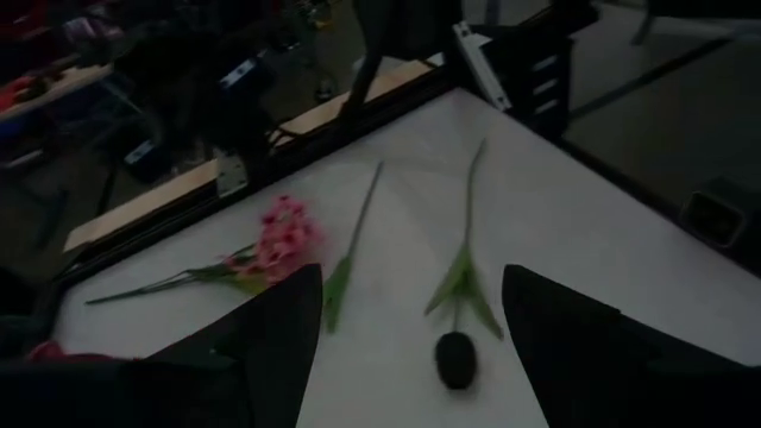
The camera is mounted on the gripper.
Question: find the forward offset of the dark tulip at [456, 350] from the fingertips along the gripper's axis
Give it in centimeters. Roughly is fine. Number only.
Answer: 17

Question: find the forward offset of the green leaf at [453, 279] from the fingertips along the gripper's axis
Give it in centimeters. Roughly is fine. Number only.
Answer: 25

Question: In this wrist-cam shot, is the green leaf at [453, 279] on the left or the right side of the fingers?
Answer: right

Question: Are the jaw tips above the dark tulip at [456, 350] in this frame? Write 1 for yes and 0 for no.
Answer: 1

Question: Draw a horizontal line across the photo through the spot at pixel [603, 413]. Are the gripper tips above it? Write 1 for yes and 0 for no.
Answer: 1

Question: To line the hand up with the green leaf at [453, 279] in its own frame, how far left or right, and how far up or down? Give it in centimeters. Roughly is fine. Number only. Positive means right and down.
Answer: [6, 14]

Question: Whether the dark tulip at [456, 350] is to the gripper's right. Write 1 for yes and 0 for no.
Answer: 1

